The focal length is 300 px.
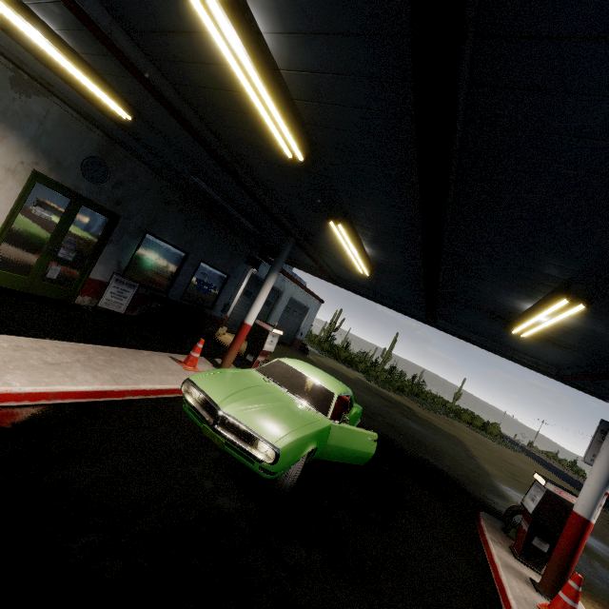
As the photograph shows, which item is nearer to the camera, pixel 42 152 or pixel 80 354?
pixel 80 354

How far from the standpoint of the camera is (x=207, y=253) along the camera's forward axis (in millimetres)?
10844

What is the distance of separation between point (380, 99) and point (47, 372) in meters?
4.99

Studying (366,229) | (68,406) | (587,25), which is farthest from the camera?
(366,229)

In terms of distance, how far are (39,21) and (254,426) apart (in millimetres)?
6102

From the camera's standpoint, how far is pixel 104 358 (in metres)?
5.20

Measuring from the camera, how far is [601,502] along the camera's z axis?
15.7 ft

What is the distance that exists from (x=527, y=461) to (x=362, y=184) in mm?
38675

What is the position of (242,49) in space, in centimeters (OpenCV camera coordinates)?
(-52, -215, 256)

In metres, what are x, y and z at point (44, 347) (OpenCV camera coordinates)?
(-3.89, 0.65, 4.55)

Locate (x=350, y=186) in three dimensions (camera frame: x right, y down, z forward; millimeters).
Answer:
(650, -1655, 4289)

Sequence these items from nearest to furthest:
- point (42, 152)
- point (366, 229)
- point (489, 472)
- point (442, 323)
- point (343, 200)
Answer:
point (343, 200), point (366, 229), point (42, 152), point (442, 323), point (489, 472)

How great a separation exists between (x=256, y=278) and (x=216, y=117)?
11443mm

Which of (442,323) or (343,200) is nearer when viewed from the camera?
(343,200)

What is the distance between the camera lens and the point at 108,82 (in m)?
4.90

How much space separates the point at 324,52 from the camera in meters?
2.41

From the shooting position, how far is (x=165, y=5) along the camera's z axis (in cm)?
275

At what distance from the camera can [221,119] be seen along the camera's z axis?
4.26 metres

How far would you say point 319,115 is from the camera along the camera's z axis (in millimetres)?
3164

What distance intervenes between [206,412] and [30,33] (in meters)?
5.64

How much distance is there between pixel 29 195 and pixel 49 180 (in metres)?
0.51

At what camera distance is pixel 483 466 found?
581 inches

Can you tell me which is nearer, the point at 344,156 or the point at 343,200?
the point at 344,156
